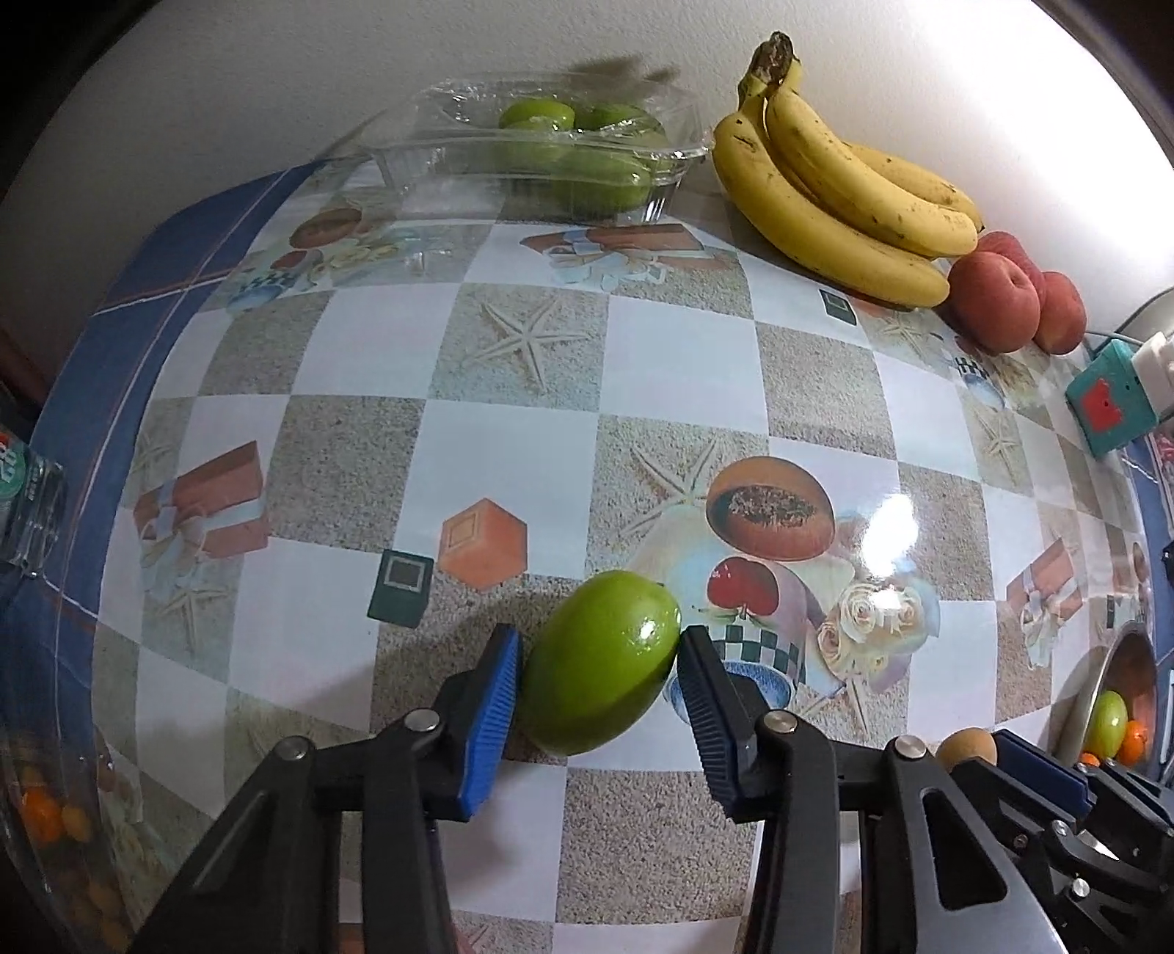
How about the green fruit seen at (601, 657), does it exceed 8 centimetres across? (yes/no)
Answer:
No.
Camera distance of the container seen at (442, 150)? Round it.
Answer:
17 centimetres.
